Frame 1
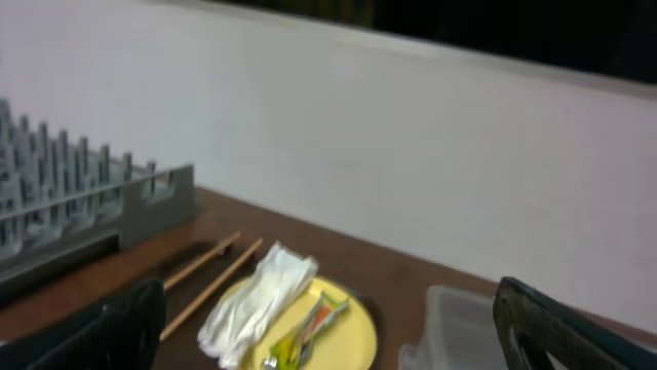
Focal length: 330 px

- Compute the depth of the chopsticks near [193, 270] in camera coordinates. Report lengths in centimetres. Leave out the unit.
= 44.9
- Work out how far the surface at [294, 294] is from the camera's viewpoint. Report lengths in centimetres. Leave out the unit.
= 43.2
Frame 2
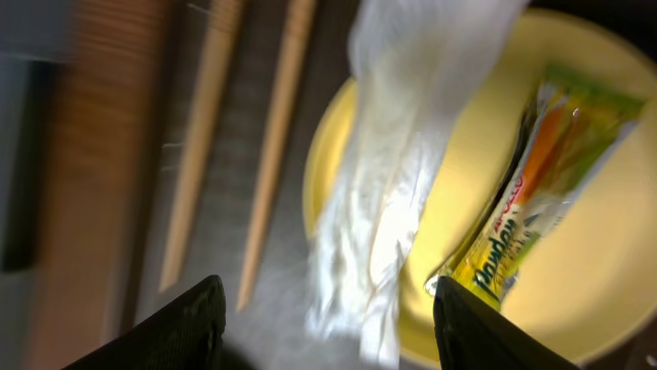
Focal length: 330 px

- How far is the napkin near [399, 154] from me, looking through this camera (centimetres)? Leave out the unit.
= 17.7
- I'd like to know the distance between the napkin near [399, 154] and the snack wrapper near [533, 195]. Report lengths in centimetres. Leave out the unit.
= 6.8
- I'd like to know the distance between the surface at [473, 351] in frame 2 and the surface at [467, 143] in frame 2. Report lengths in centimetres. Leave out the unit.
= 13.0
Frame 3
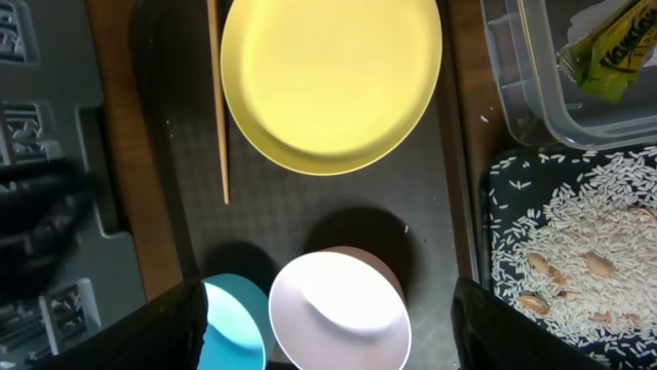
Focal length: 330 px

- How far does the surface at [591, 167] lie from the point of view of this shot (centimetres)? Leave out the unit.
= 22.6
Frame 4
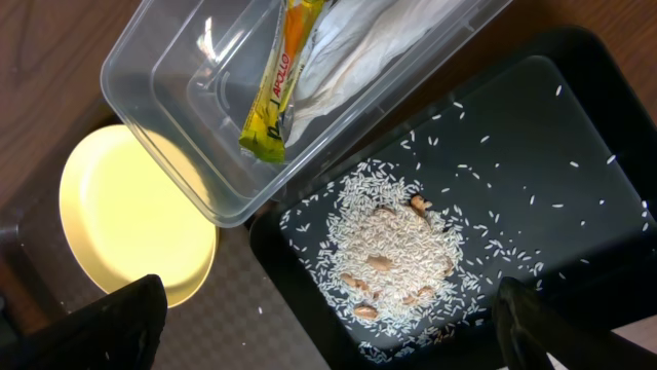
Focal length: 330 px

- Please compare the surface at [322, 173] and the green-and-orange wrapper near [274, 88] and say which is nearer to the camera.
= green-and-orange wrapper near [274, 88]
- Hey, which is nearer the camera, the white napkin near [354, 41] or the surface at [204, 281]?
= white napkin near [354, 41]
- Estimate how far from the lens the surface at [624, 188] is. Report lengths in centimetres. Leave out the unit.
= 22.8
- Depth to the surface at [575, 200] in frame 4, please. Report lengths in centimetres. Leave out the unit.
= 23.7
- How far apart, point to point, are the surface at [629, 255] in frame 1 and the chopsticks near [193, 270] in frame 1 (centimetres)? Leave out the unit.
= 68.2
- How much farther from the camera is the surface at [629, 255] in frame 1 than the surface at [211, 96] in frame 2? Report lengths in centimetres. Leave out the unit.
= 34.6
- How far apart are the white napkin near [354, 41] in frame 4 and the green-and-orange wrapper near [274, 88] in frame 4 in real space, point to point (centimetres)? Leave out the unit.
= 6.6
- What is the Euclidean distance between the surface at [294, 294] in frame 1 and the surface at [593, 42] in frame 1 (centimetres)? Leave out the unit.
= 56.9
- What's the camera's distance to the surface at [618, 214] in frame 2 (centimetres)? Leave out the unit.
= 16.2
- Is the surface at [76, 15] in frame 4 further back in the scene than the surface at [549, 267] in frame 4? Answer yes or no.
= yes
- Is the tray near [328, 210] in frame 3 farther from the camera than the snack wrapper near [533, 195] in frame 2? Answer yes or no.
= yes
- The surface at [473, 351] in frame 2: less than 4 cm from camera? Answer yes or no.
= no
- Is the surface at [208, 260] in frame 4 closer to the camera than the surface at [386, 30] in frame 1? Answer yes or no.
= yes
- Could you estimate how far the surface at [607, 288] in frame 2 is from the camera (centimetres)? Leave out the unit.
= 16.5
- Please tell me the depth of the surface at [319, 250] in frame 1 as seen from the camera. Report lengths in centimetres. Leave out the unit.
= 58.6
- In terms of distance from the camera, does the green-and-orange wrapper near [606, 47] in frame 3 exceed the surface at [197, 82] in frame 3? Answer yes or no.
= no
